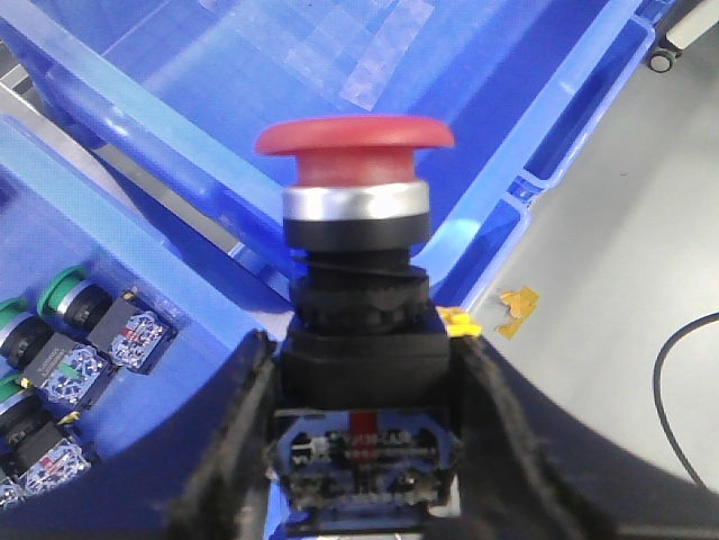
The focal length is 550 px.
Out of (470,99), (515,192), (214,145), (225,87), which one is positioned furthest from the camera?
(515,192)

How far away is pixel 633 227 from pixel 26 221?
1.300 metres

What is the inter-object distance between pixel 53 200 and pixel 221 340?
9.3 centimetres

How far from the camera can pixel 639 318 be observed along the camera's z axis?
1254mm

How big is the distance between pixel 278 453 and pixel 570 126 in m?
1.092

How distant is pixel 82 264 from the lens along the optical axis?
14.19 inches

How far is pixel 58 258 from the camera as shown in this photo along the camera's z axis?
37.7 centimetres

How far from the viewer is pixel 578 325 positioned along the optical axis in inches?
48.96

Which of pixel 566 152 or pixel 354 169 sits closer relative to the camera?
pixel 354 169

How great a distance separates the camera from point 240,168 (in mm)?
244

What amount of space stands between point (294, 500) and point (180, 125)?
18.9 centimetres

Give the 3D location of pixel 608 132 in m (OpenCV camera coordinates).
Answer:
(0.639, -0.291, 1.431)

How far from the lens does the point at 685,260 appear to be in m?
1.308

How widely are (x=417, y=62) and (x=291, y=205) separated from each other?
40.7 centimetres

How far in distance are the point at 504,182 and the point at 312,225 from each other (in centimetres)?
17.6

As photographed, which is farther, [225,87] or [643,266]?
[643,266]

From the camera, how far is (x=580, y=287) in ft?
4.186

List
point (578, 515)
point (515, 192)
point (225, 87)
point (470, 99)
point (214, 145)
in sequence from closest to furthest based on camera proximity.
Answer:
point (578, 515), point (214, 145), point (225, 87), point (470, 99), point (515, 192)

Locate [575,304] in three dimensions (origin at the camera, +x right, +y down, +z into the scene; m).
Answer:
(0.490, 0.135, 1.261)

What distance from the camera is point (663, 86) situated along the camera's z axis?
4.895 ft

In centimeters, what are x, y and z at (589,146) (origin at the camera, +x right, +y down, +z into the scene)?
(58.4, -25.0, 141.5)

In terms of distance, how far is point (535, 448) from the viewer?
0.238ft

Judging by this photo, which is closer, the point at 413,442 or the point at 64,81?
the point at 413,442
